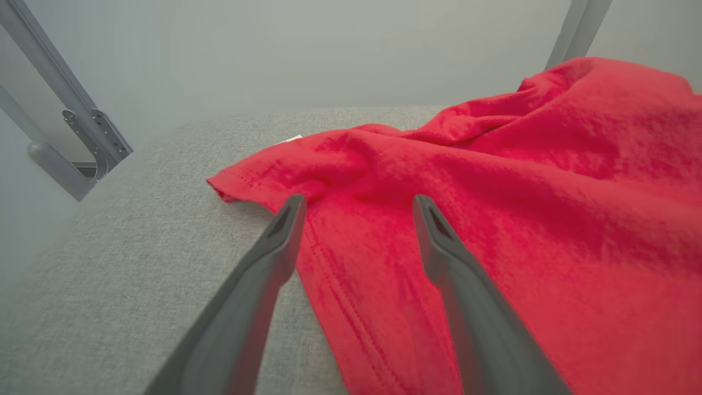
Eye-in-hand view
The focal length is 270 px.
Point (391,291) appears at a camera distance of 13.1cm.
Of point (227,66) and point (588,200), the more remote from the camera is point (227,66).
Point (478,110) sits 21.7cm from the camera.
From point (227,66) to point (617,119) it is 59.4cm.
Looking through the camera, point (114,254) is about 16.5cm away.
